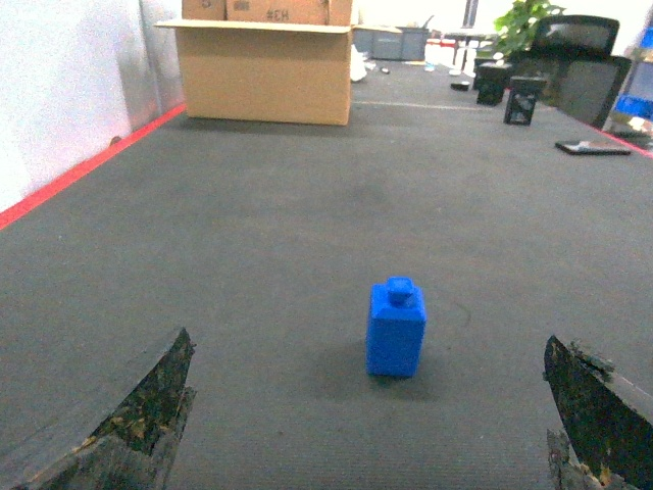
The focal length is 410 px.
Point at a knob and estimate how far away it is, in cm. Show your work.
Pixel: (400, 286)
Edges: (400, 277), (400, 305)
Apparent size = 305 - 277 = 28 px
Real size ≈ 2.4 cm
Distance from the camera = focal length · real size / apparent size = 410 · 2.4 / 28 = 35.1 cm
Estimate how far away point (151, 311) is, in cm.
43.9
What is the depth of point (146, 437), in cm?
7.8
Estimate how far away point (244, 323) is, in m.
0.43
